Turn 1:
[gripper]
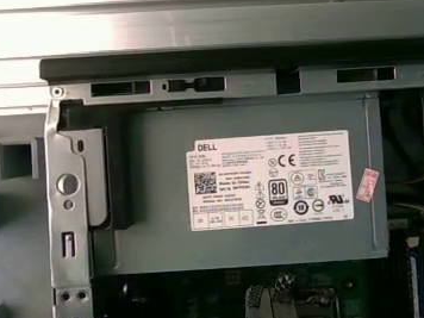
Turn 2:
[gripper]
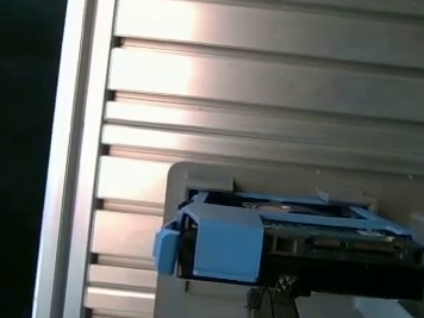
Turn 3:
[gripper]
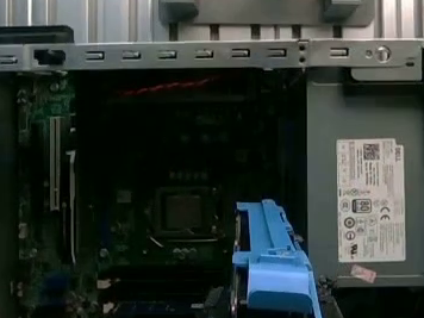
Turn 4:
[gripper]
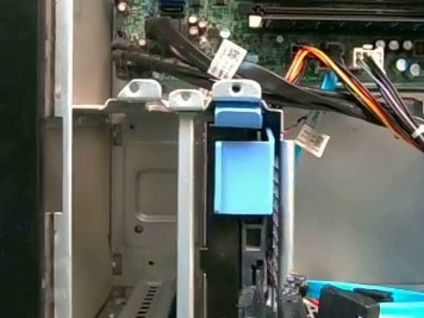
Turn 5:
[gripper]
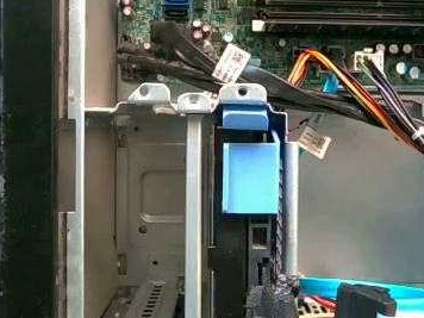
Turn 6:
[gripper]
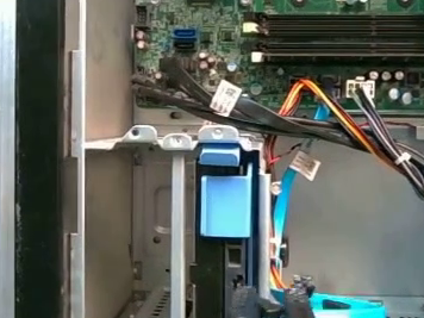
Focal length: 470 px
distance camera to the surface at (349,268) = 36 cm
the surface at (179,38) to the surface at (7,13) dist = 14 cm
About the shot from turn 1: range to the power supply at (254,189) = 22 cm
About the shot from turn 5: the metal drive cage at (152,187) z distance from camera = 33 cm
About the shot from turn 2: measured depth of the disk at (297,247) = 19 cm
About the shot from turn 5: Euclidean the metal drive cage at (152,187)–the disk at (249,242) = 16 cm
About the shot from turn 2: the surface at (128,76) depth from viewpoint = 34 cm
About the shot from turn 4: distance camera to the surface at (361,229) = 33 cm
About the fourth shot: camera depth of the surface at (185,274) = 18 cm
